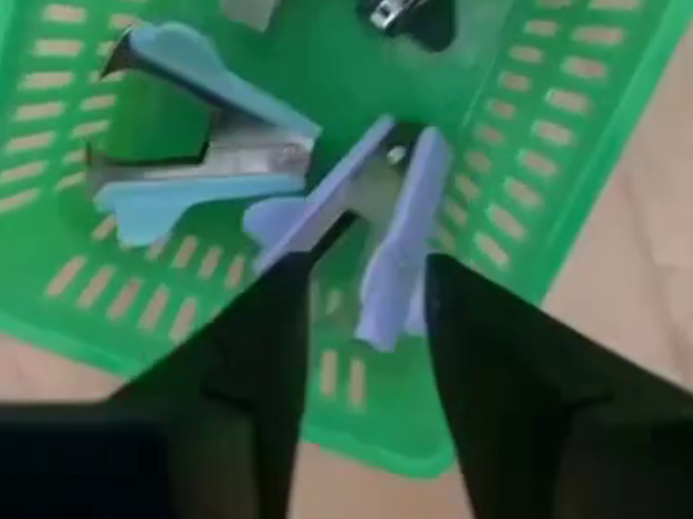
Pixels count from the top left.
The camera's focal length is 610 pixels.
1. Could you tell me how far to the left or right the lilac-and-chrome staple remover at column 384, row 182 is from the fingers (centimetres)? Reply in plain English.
For the lilac-and-chrome staple remover at column 384, row 182: 0.5 centimetres to the right.
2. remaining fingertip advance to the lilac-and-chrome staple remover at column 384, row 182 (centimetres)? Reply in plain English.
Approximately 4.1 centimetres.
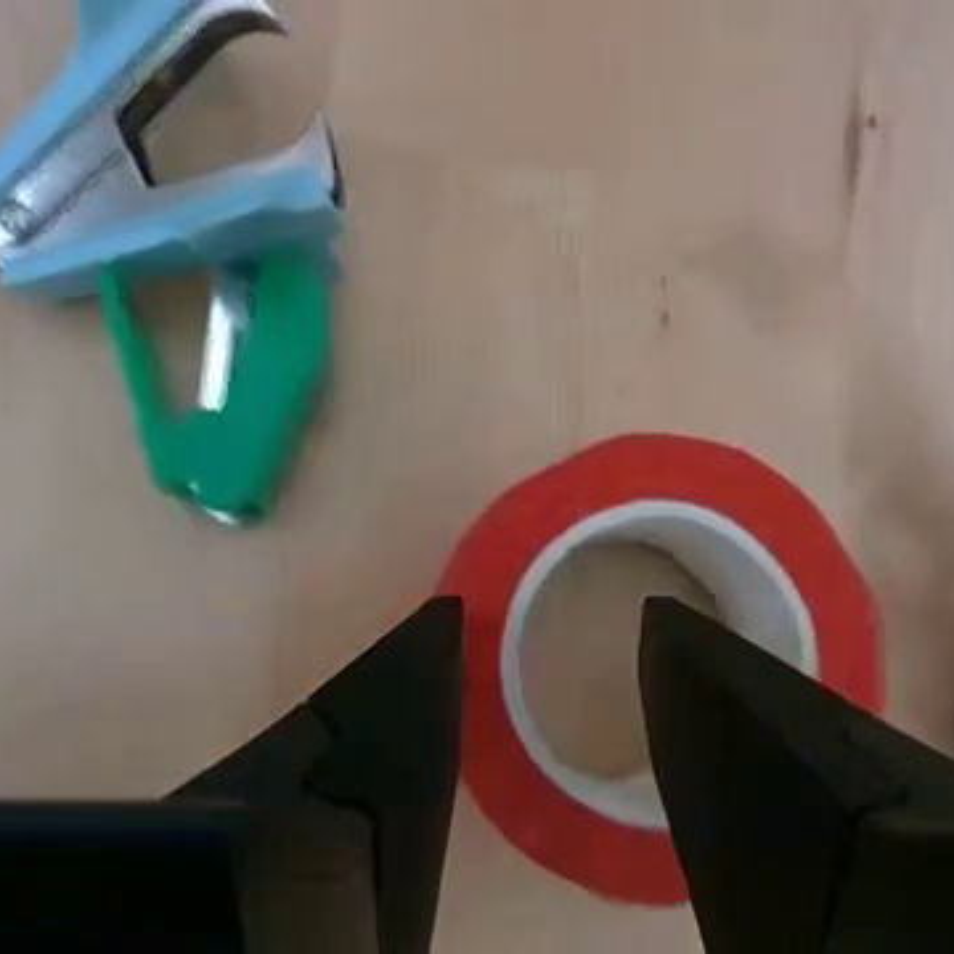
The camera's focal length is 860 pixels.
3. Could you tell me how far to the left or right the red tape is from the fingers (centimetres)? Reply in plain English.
For the red tape: 2.0 centimetres to the right.
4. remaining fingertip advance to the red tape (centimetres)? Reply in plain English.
Approximately 2.4 centimetres.
